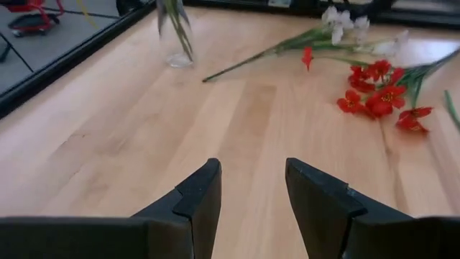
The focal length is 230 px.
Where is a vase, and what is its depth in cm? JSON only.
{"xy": [175, 29], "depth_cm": 36.2}
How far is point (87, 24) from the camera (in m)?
2.69
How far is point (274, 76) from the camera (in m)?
0.38
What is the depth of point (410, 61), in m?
0.40
